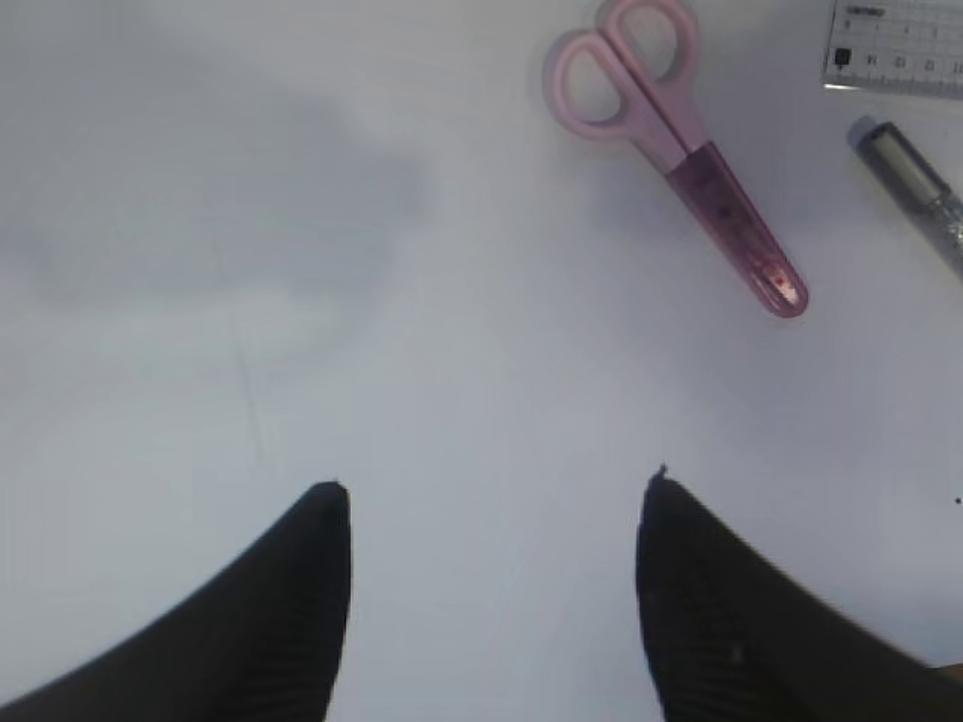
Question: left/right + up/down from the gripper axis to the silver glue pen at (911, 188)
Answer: 14.1 cm to the right / 2.9 cm up

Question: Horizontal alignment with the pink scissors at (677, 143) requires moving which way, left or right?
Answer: Right

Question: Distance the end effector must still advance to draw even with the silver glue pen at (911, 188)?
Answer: Approximately 15.3 cm

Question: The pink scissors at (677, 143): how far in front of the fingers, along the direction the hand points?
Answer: Approximately 15.2 cm

